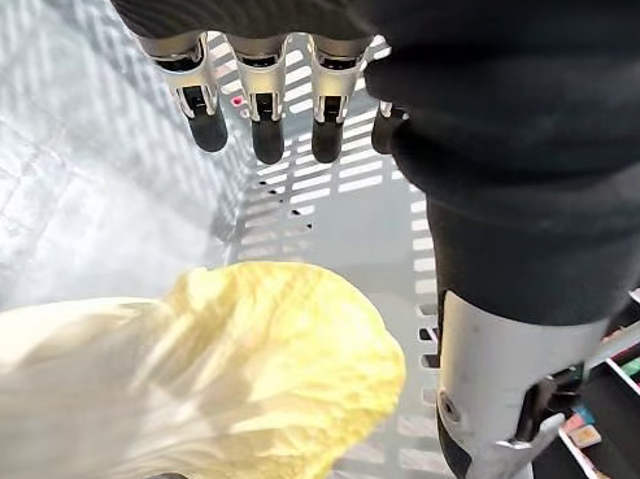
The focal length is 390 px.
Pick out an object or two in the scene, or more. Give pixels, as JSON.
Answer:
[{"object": "cabbage", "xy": [143, 396]}]

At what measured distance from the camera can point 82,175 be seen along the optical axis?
0.251m

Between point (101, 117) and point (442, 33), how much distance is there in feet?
0.890

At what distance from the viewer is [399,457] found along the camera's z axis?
0.639 ft

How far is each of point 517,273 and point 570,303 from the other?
0.019 meters

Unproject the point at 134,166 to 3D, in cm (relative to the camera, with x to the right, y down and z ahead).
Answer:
(-13.7, -5.3, 28.5)

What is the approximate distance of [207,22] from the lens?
0.269 feet

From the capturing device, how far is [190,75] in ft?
0.404

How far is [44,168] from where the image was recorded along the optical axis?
0.763 feet

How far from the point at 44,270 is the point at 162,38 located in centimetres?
19.1

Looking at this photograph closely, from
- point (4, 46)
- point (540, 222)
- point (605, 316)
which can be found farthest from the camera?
point (4, 46)

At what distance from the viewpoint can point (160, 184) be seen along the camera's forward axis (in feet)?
0.984

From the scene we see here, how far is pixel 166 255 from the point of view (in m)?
0.293

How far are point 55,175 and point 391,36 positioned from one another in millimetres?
239

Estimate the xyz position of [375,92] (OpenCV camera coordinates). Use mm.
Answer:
(12, -33, 90)

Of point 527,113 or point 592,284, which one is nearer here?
point 527,113

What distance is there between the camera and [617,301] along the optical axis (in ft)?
0.385

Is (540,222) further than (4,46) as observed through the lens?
No
